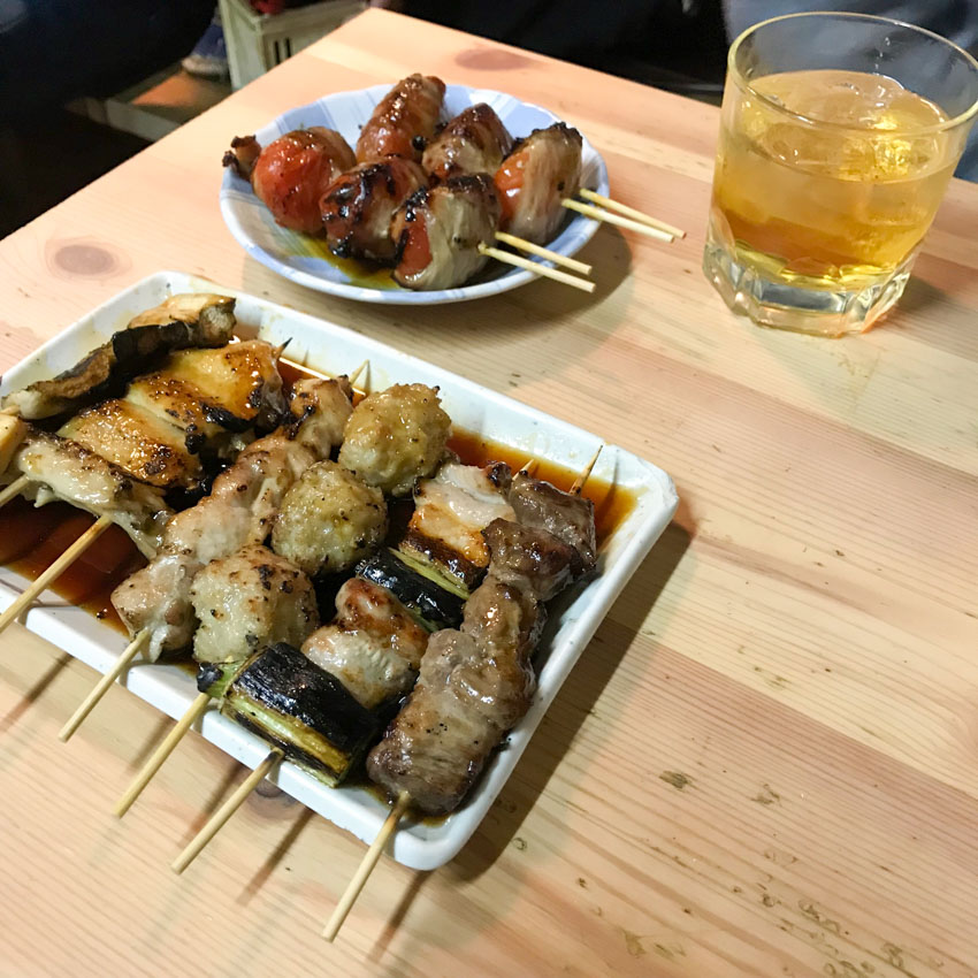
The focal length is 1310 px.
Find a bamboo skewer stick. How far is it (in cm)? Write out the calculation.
Location: (405, 797)
Opposite edges: (329, 939), (598, 445)
Span in the image = √((598 - 329)² + (939 - 445)²) = 562 px
True span ≈ 12.1 cm
Depth = focal length · true span / span in the image = 1310 · 12.1 / 562 = 28.2 cm
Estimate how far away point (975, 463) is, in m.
0.393
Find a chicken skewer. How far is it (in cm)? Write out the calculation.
Location: (506, 663)
Opposite edges: (330, 939), (596, 456)
Span in the image = √((596 - 330)² + (939 - 456)²) = 551 px
True span ≈ 13.1 cm
Depth = focal length · true span / span in the image = 1310 · 13.1 / 551 = 31.1 cm
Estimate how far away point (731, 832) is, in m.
0.309
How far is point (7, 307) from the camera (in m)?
0.439
